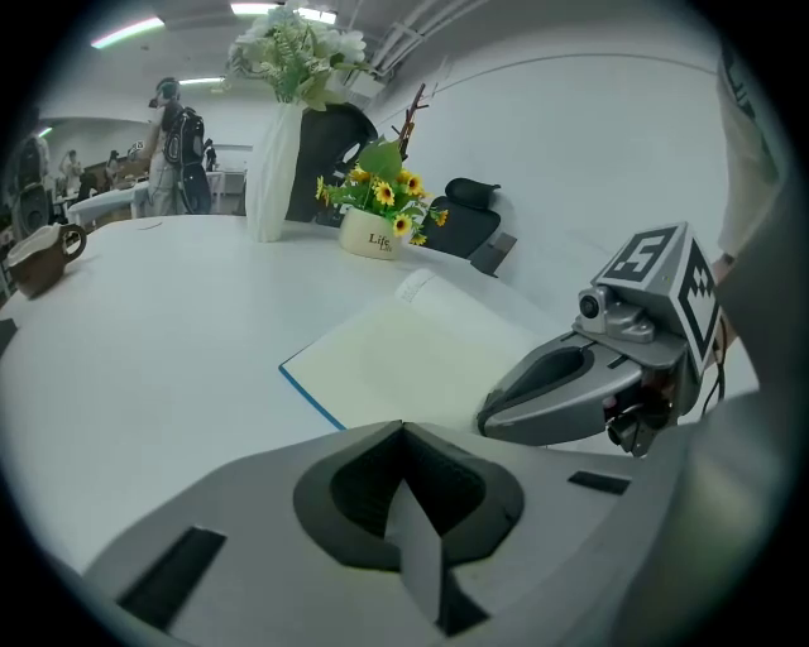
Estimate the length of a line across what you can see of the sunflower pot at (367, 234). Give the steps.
Real size ≈ 11.2 cm
Edges: (341, 227), (400, 244)
Size in pixels = √((400 − 341)² + (244 − 227)²) = 61 px
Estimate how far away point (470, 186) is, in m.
0.883
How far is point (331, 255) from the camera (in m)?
0.292
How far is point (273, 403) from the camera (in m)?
0.093
